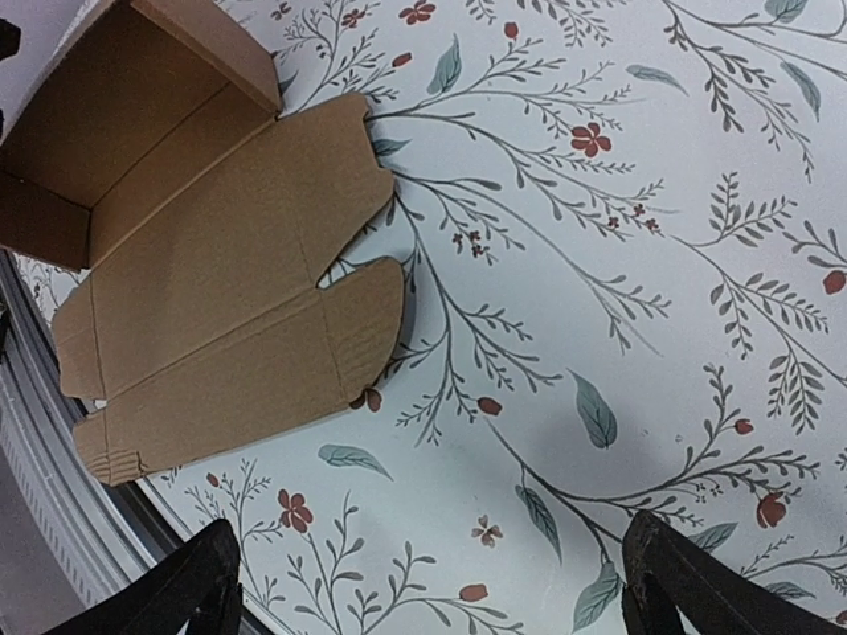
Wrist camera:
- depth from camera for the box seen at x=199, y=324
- 198 millimeters
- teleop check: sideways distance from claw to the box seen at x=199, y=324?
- 109 millimeters to the left
